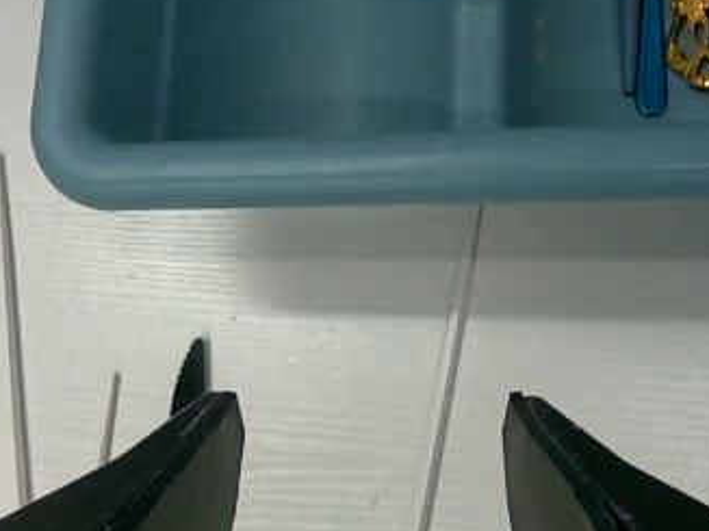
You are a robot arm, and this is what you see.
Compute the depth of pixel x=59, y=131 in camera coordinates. About 0.265 m from the camera.
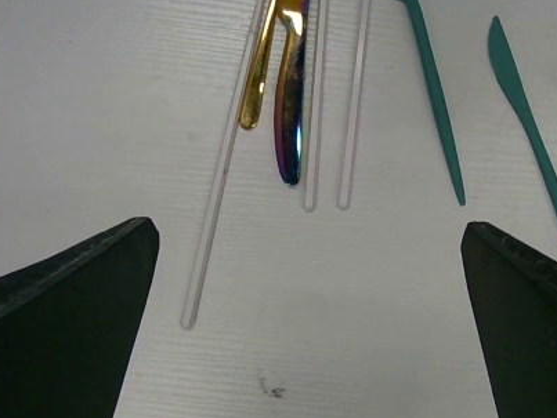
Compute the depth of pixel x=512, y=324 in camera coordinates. About 0.109 m from the camera.
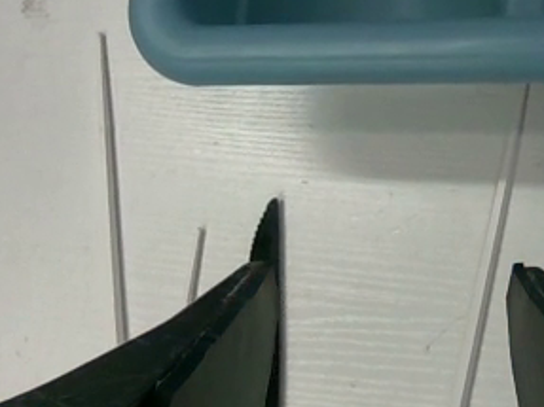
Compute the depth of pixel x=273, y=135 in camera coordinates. About 0.344 m from the camera.
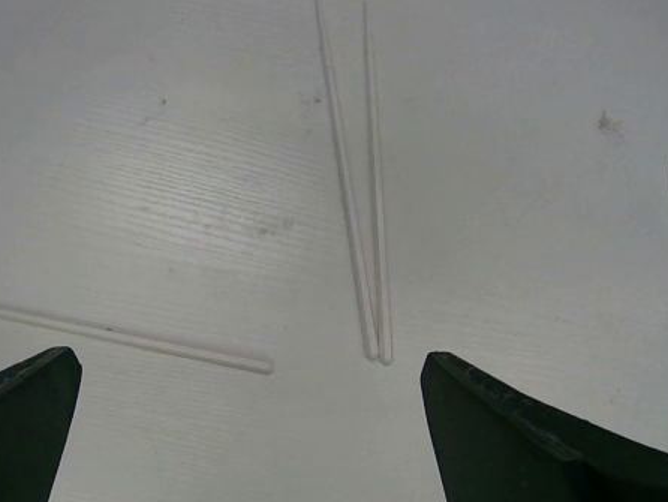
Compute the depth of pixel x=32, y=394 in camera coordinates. About 0.114 m from the camera.
